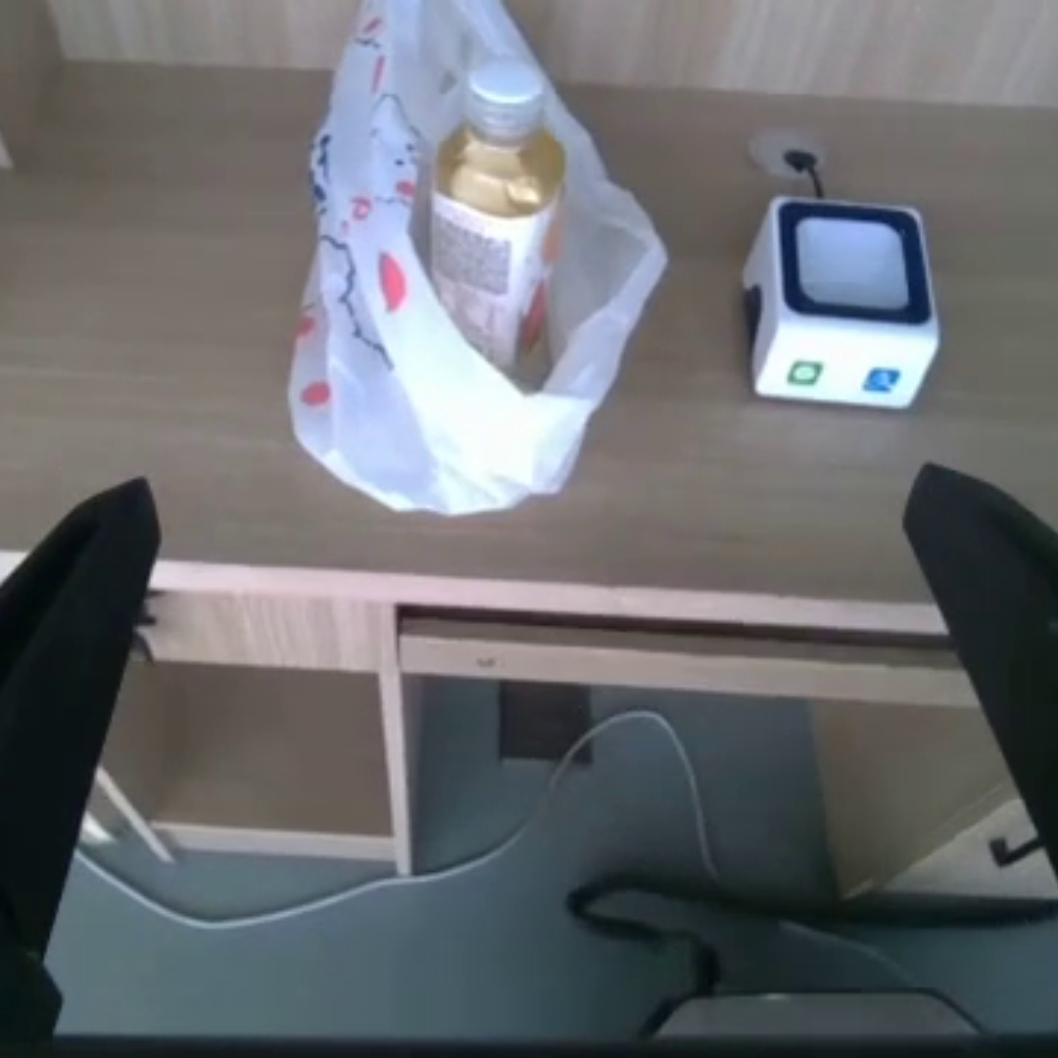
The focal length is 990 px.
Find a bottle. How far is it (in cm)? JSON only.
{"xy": [501, 166], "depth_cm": 48.6}
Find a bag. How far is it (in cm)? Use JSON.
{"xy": [421, 427], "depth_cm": 50.9}
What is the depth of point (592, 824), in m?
1.17
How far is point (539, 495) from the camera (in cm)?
55.3
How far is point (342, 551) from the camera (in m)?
0.53
